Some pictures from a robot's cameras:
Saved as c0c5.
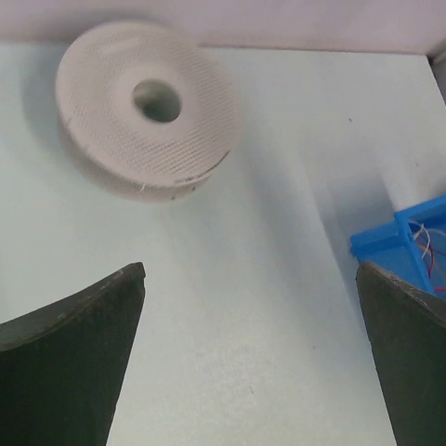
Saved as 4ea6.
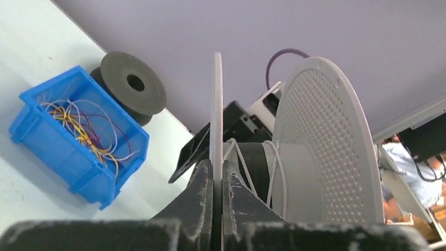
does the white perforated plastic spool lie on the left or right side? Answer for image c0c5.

left

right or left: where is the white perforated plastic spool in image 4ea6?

right

